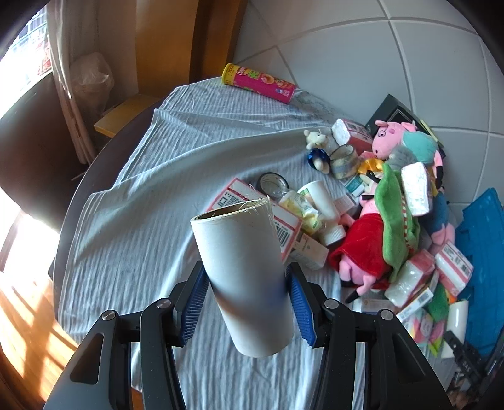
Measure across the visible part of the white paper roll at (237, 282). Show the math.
Real size: about 4.2 cm
Opposite edges: (212, 290), (283, 270)
Size in pixels = sqrt((283 - 212)^2 + (290 - 270)^2) = 74 px
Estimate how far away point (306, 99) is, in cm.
55.9
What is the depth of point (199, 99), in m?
0.428
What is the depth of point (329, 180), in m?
0.392
